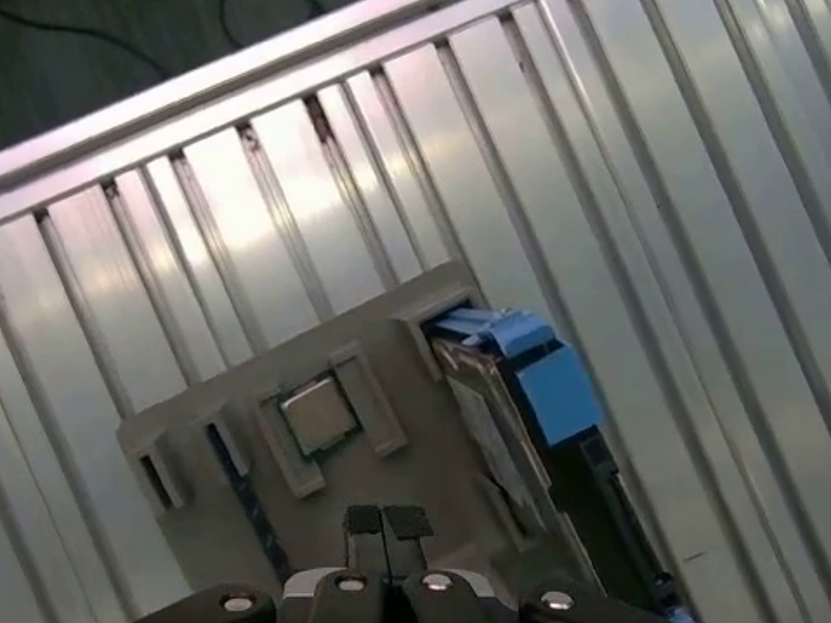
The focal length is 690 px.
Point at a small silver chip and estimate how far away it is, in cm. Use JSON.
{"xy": [316, 412], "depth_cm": 35.7}
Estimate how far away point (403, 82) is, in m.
0.383
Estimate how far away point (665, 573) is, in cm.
22.5
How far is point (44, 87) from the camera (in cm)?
120.4
